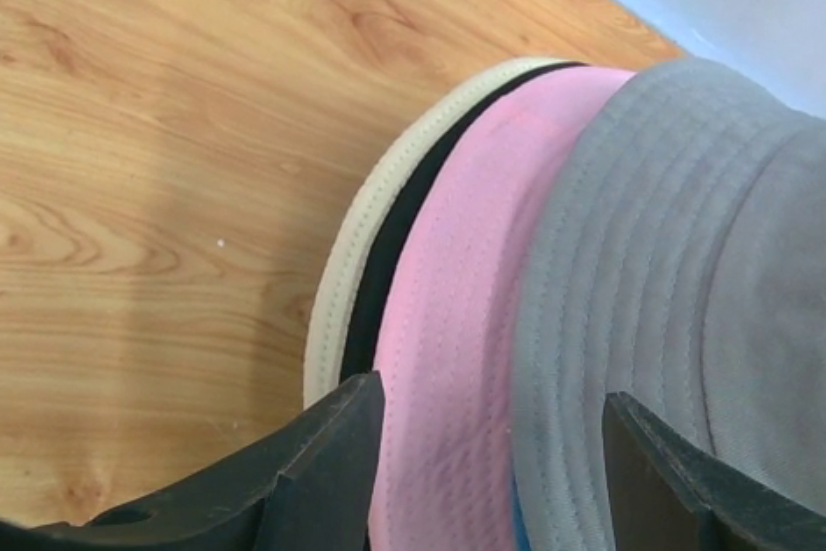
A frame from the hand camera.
Distance, please: fingertips to the grey hat. (Unit: cm)
Answer:
7.6 cm
